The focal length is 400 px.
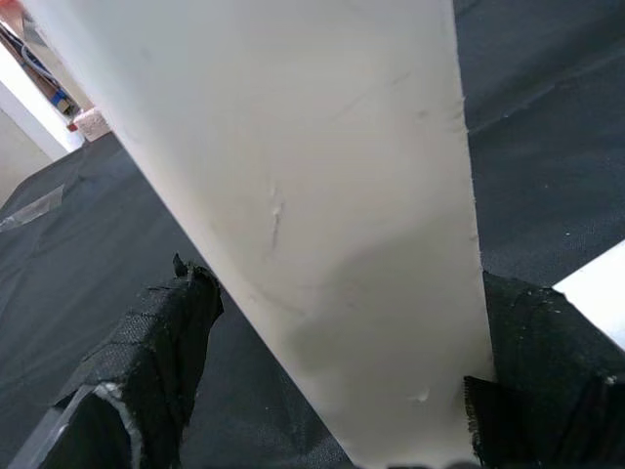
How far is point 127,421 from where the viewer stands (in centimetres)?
6.2

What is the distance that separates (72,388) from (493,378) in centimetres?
7.8

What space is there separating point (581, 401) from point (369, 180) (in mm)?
47

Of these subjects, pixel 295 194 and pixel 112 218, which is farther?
pixel 112 218

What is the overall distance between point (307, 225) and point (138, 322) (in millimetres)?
37

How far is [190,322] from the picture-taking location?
0.277ft

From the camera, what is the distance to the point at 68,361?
25.5 centimetres

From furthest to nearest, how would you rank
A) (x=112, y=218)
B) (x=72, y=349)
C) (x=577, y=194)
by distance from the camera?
(x=112, y=218)
(x=72, y=349)
(x=577, y=194)

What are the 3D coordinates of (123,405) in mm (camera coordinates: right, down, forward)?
(-29, 26, 60)

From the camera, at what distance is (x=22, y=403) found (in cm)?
24.4

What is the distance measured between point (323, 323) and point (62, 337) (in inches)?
10.95

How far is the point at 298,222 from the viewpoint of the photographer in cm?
6.2

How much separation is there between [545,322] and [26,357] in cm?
33.0

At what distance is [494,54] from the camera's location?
32.2 cm

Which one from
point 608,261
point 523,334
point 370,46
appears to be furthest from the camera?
point 608,261

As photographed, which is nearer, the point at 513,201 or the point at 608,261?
the point at 608,261

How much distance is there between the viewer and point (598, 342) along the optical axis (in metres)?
0.06

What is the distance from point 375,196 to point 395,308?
2.2cm

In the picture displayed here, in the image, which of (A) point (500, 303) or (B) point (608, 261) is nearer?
(A) point (500, 303)

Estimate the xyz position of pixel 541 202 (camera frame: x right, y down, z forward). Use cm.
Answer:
(10.7, -1.6, 19.0)

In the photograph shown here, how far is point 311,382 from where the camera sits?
85 mm

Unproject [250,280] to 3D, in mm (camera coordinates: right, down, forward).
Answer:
(-12, 8, 69)

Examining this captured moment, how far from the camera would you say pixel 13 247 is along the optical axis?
1.498ft
